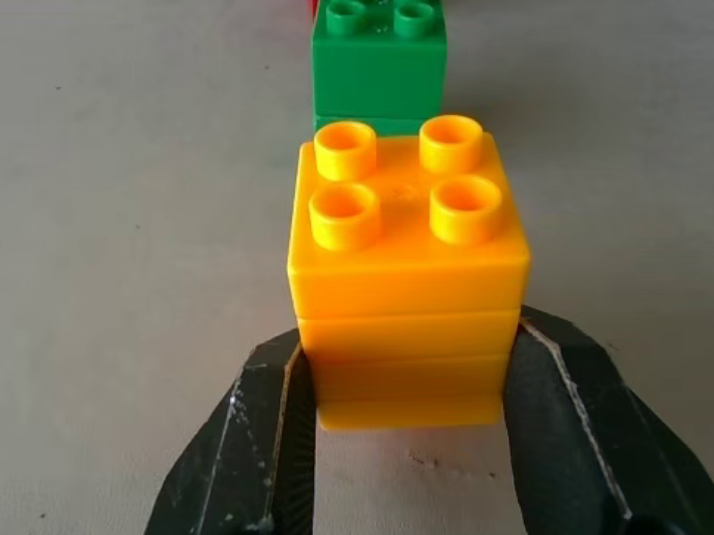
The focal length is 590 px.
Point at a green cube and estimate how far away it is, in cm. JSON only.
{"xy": [379, 42], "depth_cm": 13.7}
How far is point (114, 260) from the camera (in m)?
0.144
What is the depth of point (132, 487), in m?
0.109
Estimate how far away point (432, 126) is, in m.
0.091
